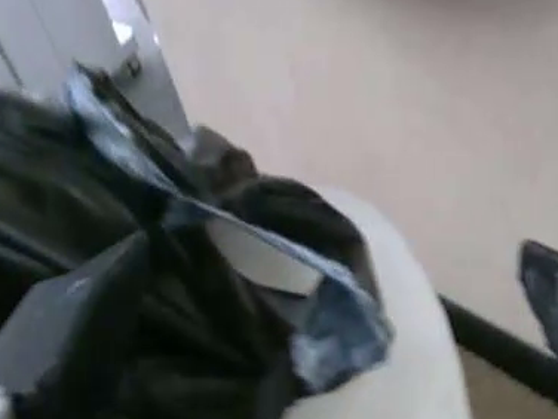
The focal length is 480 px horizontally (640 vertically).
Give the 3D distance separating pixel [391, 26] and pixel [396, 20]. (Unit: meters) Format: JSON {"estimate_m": 0.009}
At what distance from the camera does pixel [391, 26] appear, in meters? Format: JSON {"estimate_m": 0.462}
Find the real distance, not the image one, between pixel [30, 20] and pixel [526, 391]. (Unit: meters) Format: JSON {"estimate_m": 1.285}
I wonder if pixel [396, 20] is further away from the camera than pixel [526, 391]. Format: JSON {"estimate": false}
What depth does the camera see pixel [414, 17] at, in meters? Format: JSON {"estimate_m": 0.437}
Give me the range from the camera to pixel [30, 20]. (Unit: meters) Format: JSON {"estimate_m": 1.262}
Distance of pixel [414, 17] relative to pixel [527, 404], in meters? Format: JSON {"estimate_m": 0.368}
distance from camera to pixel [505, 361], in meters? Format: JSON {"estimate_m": 0.576}
